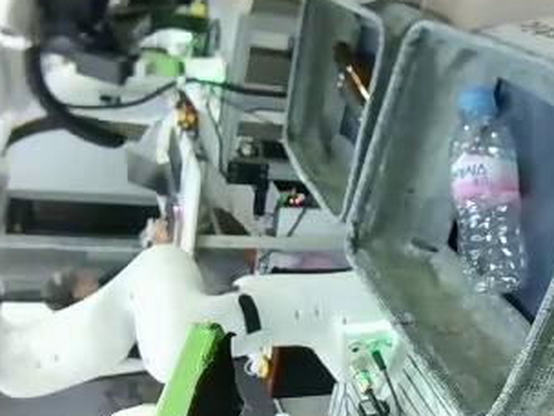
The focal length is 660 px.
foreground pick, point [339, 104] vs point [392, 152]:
point [392, 152]
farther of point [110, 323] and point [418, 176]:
point [110, 323]
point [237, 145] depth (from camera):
2.47 metres
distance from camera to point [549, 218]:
0.48 metres
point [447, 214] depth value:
0.59 metres
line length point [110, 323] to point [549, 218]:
0.65 metres
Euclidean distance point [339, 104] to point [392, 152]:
0.30 metres
